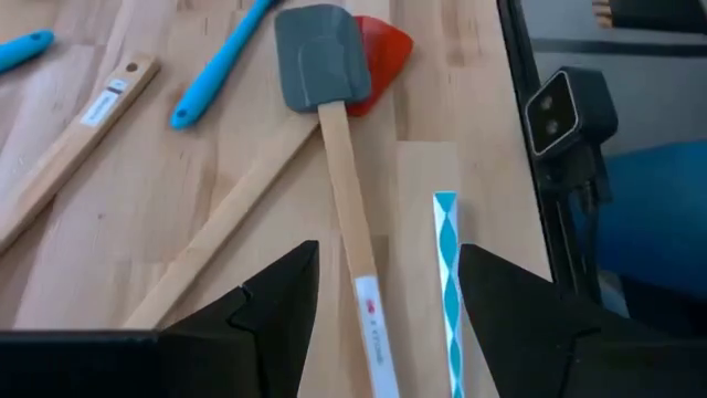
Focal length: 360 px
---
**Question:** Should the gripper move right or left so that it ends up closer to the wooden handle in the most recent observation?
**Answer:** Left.

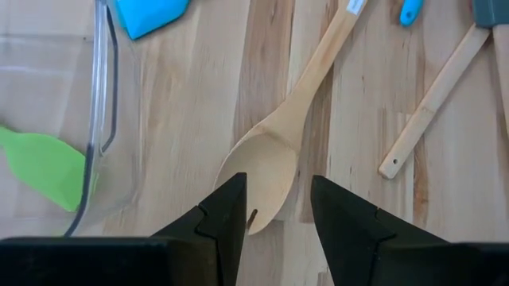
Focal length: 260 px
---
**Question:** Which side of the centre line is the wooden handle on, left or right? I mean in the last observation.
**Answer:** Right.

